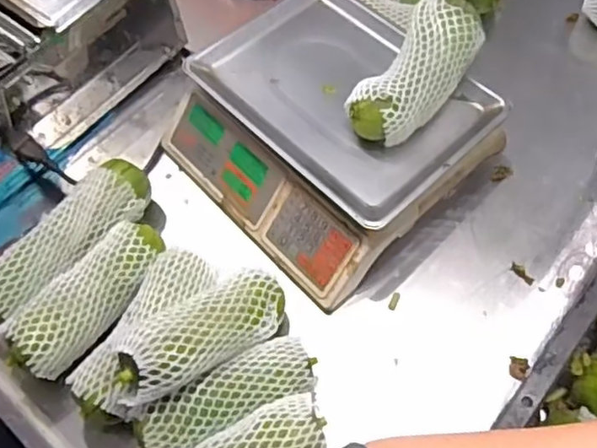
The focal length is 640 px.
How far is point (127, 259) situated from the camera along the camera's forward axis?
0.732 metres

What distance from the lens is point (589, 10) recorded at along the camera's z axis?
94.1 cm

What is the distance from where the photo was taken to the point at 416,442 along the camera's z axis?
350 millimetres

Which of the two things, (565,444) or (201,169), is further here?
(201,169)

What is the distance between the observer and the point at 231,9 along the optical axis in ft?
3.464

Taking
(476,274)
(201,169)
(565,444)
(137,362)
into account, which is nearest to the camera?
(565,444)

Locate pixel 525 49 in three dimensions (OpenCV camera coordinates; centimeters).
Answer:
(42.2, -32.4, 115.6)

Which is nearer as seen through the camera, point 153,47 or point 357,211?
point 357,211

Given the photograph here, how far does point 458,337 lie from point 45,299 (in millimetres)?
451

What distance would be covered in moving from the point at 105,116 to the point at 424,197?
0.479m

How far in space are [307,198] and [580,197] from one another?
1.292 ft

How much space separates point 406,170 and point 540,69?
58.8 centimetres

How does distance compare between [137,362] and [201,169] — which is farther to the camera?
[201,169]

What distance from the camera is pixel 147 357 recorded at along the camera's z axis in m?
0.588

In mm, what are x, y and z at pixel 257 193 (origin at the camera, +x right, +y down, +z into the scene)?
(-49, -37, 782)

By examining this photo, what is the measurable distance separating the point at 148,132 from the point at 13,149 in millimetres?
201

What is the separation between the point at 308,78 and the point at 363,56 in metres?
0.077

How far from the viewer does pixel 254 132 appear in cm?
77.7

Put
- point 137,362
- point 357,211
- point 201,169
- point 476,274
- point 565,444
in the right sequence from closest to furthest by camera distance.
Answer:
point 565,444, point 137,362, point 357,211, point 476,274, point 201,169

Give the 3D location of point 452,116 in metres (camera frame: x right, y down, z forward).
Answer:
(0.185, -0.129, 0.755)

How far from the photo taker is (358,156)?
0.744 metres

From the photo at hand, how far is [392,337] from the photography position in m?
0.736

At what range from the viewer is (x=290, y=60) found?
81.9cm
